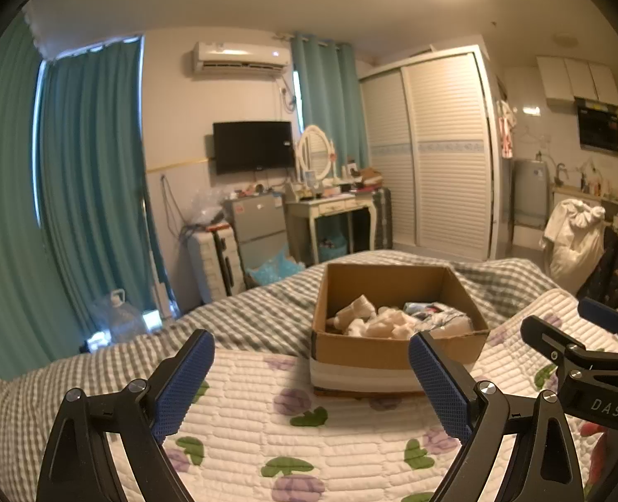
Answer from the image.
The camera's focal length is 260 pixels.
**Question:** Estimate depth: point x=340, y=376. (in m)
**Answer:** 0.269 meters

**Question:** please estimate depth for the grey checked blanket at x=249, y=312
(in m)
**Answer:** 0.463 meters

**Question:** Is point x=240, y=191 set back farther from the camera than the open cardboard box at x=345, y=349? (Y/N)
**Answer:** Y

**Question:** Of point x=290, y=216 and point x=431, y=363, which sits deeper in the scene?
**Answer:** point x=290, y=216

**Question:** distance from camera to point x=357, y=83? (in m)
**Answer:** 2.422 meters

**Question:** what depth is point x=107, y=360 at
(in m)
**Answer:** 0.308 meters

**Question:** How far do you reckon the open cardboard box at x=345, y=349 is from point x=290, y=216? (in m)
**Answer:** 1.899 meters

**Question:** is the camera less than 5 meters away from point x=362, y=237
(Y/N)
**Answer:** Y

